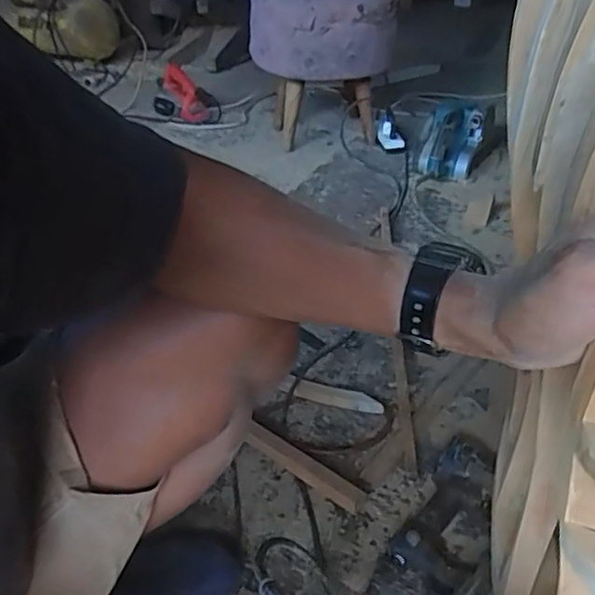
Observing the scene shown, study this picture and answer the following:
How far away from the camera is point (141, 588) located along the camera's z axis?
0.623m

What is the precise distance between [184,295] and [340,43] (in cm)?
130.0

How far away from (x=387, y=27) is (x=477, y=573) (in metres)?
1.397

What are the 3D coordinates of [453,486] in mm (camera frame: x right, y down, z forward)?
(201, 245, 754)

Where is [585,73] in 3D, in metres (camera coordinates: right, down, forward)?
(0.175, -0.135, 0.369)

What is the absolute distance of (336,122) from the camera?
1921mm

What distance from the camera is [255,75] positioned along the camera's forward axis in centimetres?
239.5

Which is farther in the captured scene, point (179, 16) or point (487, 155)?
point (179, 16)

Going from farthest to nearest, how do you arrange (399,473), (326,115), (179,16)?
(179,16), (326,115), (399,473)

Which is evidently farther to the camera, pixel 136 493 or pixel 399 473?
pixel 399 473

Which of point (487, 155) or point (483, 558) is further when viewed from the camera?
point (487, 155)

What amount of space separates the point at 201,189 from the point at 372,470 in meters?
0.561

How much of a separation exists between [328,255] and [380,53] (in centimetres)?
142.8

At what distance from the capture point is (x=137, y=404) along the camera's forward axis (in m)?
0.421

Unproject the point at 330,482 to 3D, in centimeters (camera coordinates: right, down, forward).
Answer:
(4.3, 23.9, 75.9)

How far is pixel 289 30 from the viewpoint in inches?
61.18

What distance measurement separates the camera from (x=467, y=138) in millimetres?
1531

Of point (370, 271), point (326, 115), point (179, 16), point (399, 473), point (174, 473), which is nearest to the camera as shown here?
point (370, 271)

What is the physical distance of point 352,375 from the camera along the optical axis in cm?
99.7

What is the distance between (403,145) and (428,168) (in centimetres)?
20.0

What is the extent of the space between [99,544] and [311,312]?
0.777ft

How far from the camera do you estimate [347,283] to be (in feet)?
1.094

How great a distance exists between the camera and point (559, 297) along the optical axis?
0.260 metres
